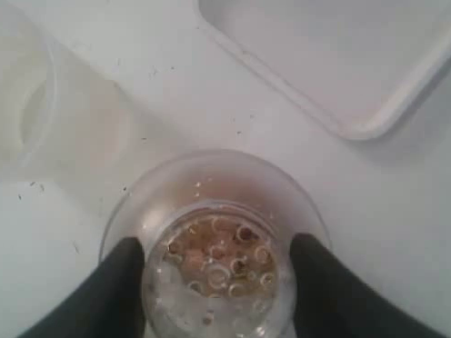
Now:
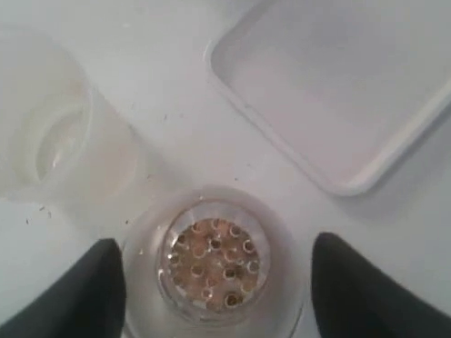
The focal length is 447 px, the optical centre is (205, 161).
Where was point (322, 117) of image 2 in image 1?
[329, 54]
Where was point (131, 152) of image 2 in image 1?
[121, 113]
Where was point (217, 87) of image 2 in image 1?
[209, 31]
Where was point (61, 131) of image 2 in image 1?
[42, 97]
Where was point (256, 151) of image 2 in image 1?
[258, 100]
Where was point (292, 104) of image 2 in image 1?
[294, 42]
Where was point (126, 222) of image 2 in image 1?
[124, 188]
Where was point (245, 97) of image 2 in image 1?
[242, 40]
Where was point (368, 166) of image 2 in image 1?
[384, 105]
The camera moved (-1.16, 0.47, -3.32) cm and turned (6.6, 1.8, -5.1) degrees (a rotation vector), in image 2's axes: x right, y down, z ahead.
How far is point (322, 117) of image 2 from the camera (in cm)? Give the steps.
Match in image 1: (329, 54)
Lens distortion: small
Without the rotation = (329, 54) rotated by (-6.6, -1.8, 5.1) degrees = (318, 118)
Parallax in x = 318 − 322 = -4 px, too small to triangulate
Depth by eye ≈ 38.2 cm
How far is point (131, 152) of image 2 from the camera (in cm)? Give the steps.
Match in image 1: (121, 113)
Lens distortion: small
Without the rotation = (121, 113) rotated by (-6.6, -1.8, 5.1) degrees = (109, 157)
Parallax in x = 109 − 131 = -22 px
Pixels from centre = 109 − 205 = -96 px
Depth = (focal length × move right − pixels from centre × move ahead) ÷ parallax = (447 × (-1.16) − (-96) × (-3.32)) ÷ (-22) = (-518.52 − 318.72) ÷ (-22) = -837.24 ÷ (-22) = 38.1 cm
